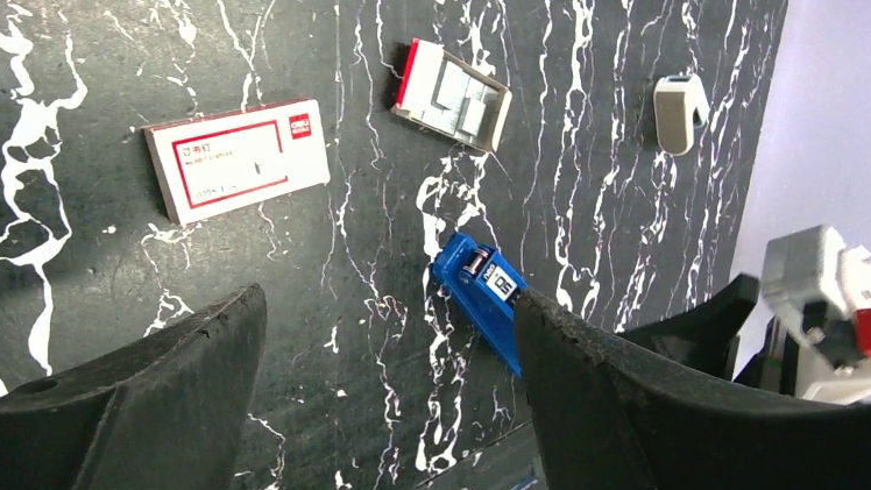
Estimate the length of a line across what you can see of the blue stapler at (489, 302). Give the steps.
Physical size ≈ 4.0 cm
Opposite edges: (470, 319), (520, 277)
Size in the image = sqrt((520 - 470)^2 + (319 - 277)^2) = 65 px
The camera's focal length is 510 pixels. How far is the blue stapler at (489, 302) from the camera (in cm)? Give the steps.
Distance from the camera = focal length * physical size / size in the image = 510 * 4.0 / 65 = 31.4 cm
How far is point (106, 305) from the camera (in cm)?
19.8
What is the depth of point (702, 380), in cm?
8.1
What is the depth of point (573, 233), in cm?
39.5
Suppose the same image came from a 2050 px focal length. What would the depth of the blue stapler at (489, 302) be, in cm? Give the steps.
Distance from the camera = focal length * physical size / size in the image = 2050 * 4.0 / 65 = 126.2 cm
